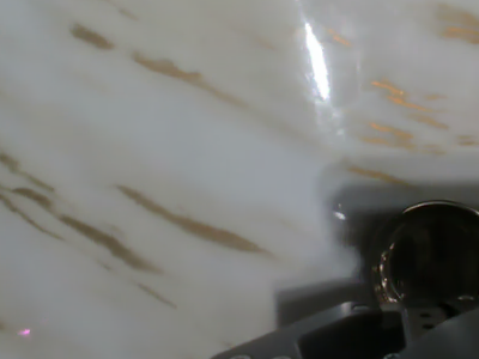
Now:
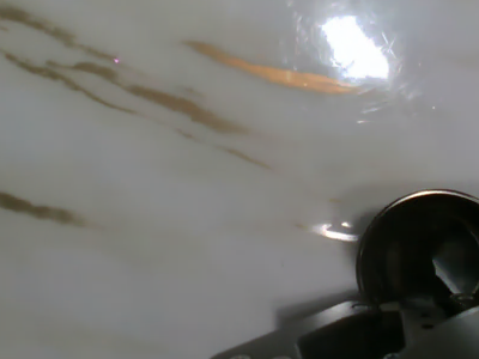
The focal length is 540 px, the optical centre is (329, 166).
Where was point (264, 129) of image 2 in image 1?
[176, 272]
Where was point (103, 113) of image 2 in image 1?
[35, 235]
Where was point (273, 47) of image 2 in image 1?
[196, 202]
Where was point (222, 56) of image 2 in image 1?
[149, 203]
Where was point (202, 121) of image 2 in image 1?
[123, 256]
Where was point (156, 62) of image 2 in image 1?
[89, 198]
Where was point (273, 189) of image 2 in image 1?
[177, 325]
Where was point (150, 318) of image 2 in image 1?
out of view
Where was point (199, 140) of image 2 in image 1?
[117, 272]
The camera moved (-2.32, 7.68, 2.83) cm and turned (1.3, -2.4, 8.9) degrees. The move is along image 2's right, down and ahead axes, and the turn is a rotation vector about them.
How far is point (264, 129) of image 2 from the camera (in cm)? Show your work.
Match in image 1: (176, 272)
Lens distortion: small
With the camera's turn undone = (176, 272) rotated by (-1.3, 2.4, -8.9) degrees = (218, 304)
Shift in y = 304 - 129 = 175 px
Pixels from centre = 304 - 166 = 138 px
Depth = (focal length · move down - pixels from centre · move ahead) / shift = (540 · 7.68 - 138 · 2.83) / 175 = (4147.2 - 390.54) / 175 = 3756.66 / 175 = 21.5 cm
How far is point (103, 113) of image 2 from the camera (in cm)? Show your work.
Match in image 1: (35, 235)
Lens distortion: small
With the camera's turn undone = (35, 235) rotated by (-1.3, 2.4, -8.9) degrees = (77, 288)
Shift in y = 288 - 113 = 175 px
Pixels from centre = 288 - 166 = 122 px
Depth = (focal length · move down - pixels from centre · move ahead) / shift = (540 · 7.68 - 122 · 2.83) / 175 = (4147.2 - 345.26) / 175 = 3801.94 / 175 = 21.7 cm
